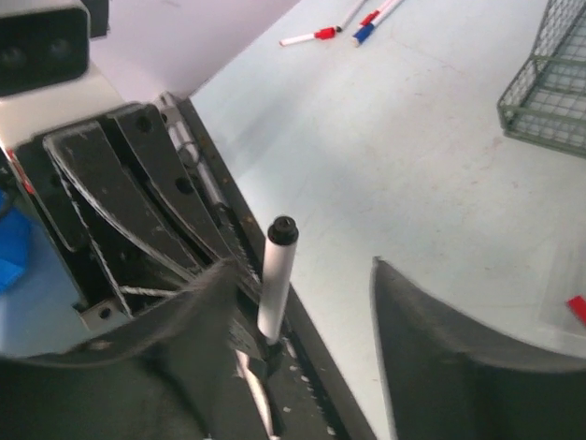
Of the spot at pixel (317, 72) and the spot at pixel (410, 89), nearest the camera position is the spot at pixel (410, 89).
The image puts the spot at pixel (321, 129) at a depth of 0.548m.
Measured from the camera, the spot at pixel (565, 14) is 0.437m away.
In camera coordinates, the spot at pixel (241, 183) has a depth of 0.584m.
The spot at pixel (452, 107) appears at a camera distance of 0.456m.
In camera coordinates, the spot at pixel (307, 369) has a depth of 0.403m.
